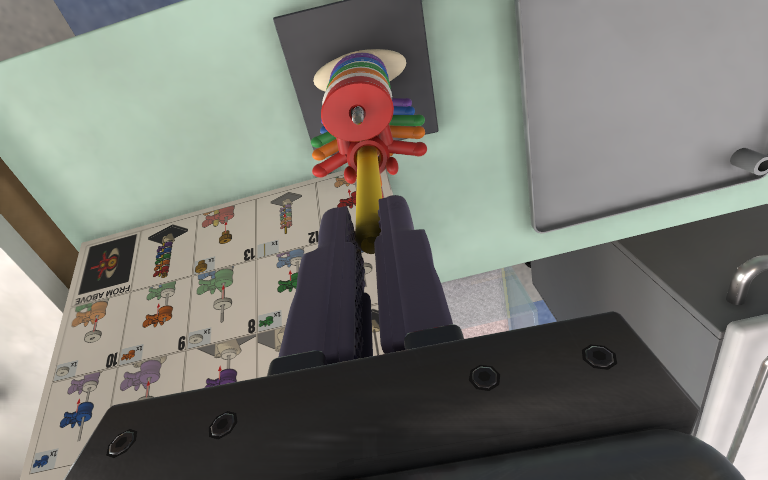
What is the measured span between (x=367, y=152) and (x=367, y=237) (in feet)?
0.312

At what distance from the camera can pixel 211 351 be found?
0.393 m

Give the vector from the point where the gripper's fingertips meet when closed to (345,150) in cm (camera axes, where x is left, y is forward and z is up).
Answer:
(1.8, 7.9, 5.2)

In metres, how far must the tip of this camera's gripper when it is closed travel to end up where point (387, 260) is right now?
0.046

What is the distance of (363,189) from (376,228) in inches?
1.51

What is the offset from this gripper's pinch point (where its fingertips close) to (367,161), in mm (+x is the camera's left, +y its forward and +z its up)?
(4, 56, 40)

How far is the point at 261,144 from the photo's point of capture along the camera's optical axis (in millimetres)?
456

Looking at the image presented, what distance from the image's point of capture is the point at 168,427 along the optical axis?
64 millimetres

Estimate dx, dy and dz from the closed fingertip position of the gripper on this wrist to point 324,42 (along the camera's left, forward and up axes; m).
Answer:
(0.056, 0.236, 0.201)

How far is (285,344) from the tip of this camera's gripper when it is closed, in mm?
73

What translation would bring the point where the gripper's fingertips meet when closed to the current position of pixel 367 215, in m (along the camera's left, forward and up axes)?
(0.001, 0.000, 0.007)

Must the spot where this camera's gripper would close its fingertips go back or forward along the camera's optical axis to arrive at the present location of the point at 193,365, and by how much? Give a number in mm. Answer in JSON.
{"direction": "forward", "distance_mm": 236}

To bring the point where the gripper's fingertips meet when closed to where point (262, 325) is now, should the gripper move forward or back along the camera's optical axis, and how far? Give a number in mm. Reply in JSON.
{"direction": "forward", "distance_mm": 242}

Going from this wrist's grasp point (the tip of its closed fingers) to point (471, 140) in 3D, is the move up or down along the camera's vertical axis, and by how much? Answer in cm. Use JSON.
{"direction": "up", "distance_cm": 12.0}

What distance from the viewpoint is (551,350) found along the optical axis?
0.061 metres

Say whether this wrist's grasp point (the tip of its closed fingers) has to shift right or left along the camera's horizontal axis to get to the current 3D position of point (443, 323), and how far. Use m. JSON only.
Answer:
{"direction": "right", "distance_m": 0.019}

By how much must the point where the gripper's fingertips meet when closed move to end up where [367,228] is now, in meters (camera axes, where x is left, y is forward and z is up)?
(0.001, -0.009, 0.001)

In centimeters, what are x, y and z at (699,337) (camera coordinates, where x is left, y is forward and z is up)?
(-48.9, 58.2, -15.1)

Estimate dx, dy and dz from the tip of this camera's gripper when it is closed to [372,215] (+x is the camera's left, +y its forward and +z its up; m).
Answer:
(-0.001, 0.000, 0.007)
